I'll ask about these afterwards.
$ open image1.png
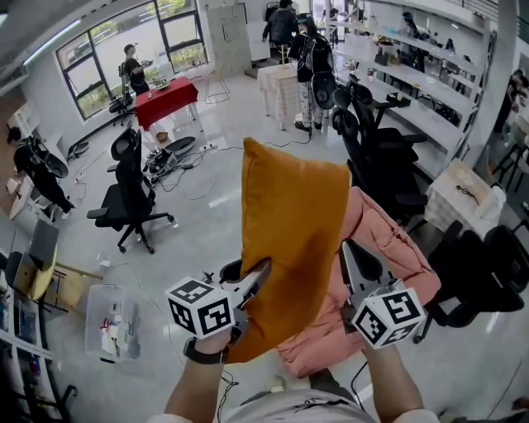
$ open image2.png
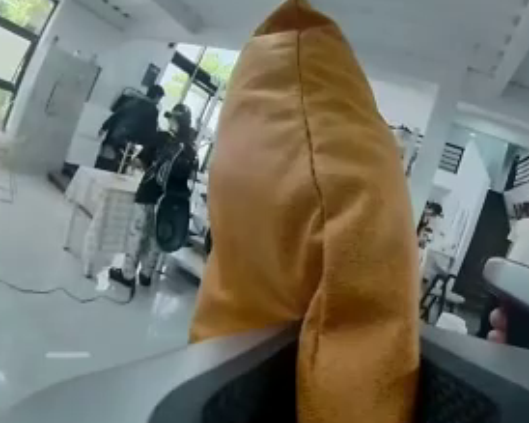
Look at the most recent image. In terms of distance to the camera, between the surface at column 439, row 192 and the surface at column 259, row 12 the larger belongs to the surface at column 439, row 192.
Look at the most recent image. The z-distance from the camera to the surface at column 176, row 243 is 8 ft.
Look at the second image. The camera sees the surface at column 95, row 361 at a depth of 5 ft.
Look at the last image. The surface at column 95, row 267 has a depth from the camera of 8 ft.
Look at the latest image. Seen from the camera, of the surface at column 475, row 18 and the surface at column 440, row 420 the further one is the surface at column 475, row 18.
